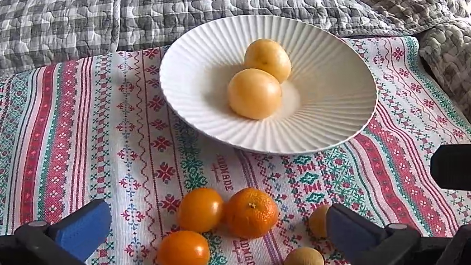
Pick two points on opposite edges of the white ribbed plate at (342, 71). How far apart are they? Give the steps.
Actual span ~ 20.7 cm
Edges: (159, 70), (377, 99)
Span in the image = sqrt((377 - 159)**2 + (99 - 70)**2) = 220 px
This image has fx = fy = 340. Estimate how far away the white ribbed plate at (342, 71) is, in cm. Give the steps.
Distance from the camera = focal length * actual span / span in the image = 340 * 20.7 / 220 = 32.0 cm
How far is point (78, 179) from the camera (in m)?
0.265
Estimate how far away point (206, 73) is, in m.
0.341
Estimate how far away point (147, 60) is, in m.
0.375
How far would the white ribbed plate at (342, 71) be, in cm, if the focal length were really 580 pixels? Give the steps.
Distance from the camera = focal length * actual span / span in the image = 580 * 20.7 / 220 = 54.6 cm
